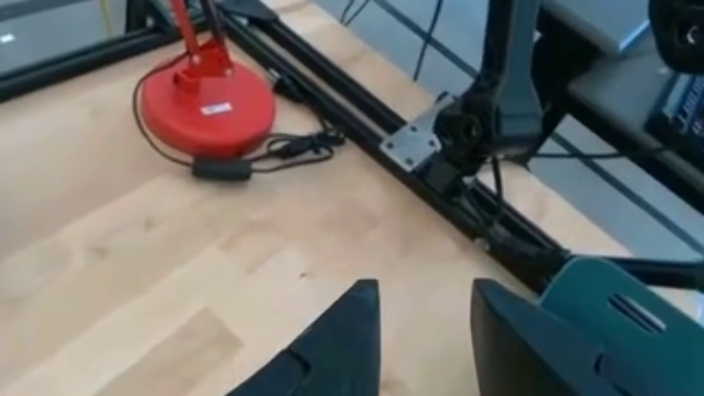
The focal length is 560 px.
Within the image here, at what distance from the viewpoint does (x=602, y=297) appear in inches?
21.29

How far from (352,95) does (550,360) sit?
0.679m

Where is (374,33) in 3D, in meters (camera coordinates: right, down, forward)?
(0.106, -0.765, 2.583)

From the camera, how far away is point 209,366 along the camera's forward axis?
46.6 centimetres

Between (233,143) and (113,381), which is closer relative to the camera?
(113,381)

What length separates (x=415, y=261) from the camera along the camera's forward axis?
0.609 metres

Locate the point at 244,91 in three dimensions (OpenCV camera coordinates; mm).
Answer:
(-125, -123, 651)

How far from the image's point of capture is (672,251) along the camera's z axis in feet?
6.958

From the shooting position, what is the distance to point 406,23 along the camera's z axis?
2678 mm

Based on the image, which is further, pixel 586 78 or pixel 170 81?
pixel 586 78

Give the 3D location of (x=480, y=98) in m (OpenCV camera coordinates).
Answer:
(0.138, -0.106, 0.589)

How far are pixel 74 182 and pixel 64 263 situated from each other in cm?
9.0

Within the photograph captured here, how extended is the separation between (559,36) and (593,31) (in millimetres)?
54

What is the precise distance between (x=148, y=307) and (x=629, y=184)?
227.7 cm

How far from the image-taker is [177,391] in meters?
0.445

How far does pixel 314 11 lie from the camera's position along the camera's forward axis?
85.4 cm

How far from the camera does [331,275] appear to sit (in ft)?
1.844

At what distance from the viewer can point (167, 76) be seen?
2.058 ft

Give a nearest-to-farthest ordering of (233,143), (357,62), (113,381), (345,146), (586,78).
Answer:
(113,381) → (233,143) → (345,146) → (357,62) → (586,78)

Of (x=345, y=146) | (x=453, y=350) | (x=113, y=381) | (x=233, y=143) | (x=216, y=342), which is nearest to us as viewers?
(x=113, y=381)

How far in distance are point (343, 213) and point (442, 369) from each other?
0.197 metres

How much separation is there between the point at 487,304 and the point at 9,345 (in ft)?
1.473

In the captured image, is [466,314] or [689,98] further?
[689,98]
